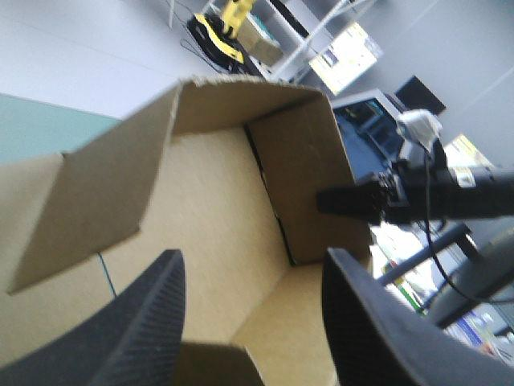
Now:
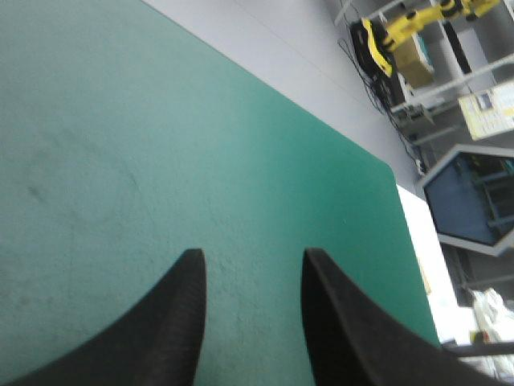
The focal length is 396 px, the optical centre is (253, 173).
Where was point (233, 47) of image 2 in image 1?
[64, 81]
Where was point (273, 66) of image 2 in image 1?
[118, 86]
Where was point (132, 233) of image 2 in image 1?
out of view
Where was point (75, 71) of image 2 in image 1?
out of view
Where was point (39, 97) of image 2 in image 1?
out of view
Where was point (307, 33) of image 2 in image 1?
[145, 45]
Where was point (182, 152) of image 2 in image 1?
out of view
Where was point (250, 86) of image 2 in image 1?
[6, 108]
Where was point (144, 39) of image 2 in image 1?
out of view
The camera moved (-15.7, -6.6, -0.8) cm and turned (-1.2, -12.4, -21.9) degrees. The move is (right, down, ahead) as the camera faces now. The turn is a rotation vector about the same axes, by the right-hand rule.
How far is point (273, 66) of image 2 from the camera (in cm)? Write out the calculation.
Same point in image 1: (118, 86)
Lens distortion: small
Corrected for the turn = (118, 86) rotated by (1.2, 12.4, 21.9) degrees = (248, 54)
Shift in x = 248 − 273 = -25 px
Pixels from centre = 248 − 253 = -5 px
Depth = (focal length × move right − pixels from centre × move ahead) ÷ shift = (396 × (-15.7) − (-5) × (-0.8)) ÷ (-25) = (-6217.2 − 4) ÷ (-25) = -6221.2 ÷ (-25) = 248.8 cm
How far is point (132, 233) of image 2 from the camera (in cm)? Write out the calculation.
Same point in image 1: out of view, so can't triangulate
Estimated depth ≈ 36.1 cm
